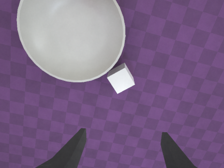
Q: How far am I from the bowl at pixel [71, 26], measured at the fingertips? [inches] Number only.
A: 6.8
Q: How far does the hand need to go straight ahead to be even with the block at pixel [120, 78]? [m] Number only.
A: 0.110
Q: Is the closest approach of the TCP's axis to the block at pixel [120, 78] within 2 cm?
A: yes
